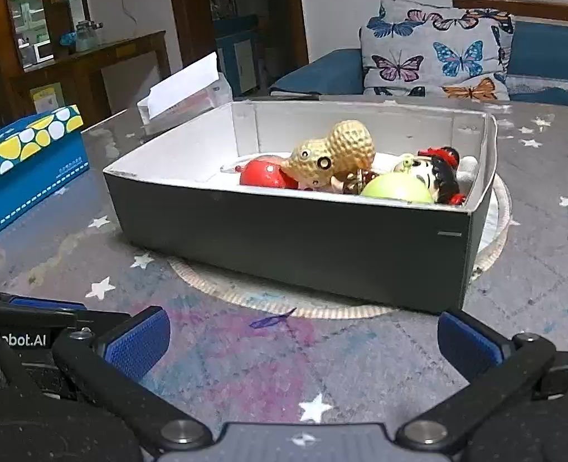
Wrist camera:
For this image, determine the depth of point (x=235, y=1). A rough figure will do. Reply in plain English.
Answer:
The z-distance from the camera to point (x=235, y=1) is 359 cm.
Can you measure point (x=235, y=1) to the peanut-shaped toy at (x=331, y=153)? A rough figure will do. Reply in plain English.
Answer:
The distance of point (x=235, y=1) from the peanut-shaped toy at (x=331, y=153) is about 397 cm.
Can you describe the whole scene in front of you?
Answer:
An open box, dark on the outside and white inside, sits on a round mat on a table covered with a grey, star-patterned cloth, and it holds several small colourful items. A blue box with a yellow and white pattern is on the left. In the background there is a blue sofa with a butterfly-print cushion, along with some wooden furniture.
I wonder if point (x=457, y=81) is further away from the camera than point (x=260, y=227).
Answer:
yes
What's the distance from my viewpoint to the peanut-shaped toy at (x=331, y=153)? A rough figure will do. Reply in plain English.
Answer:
The range from the camera to the peanut-shaped toy at (x=331, y=153) is 30 cm.
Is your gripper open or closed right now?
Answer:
Your gripper is open.
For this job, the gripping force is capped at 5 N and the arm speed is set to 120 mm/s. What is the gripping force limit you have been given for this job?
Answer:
The gripping force limit is 5 N.
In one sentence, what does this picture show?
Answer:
It shows your gripper facing an open box of small colourful objects on a table in a living space.
